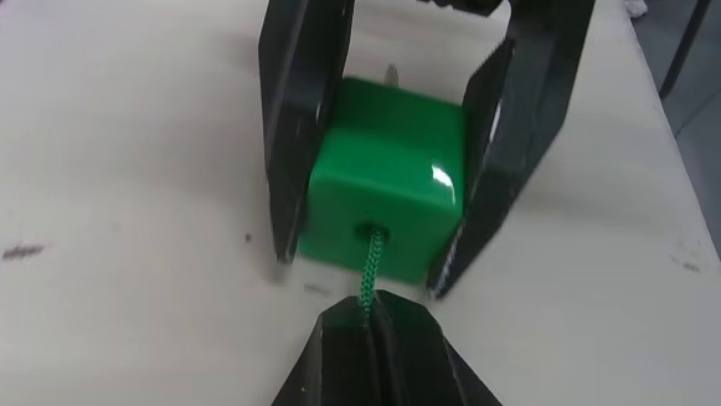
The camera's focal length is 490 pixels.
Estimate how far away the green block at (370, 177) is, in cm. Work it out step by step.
Real span ~ 2.8 cm
Opposite edges: (316, 164), (462, 200)
Apparent span = sqrt((462 - 316)**2 + (200 - 164)**2) = 150 px
Depth = focal length * real span / apparent span = 490 * 2.8 / 150 = 9.1 cm
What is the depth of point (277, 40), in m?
0.093
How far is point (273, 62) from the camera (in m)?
0.092
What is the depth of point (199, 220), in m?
0.116
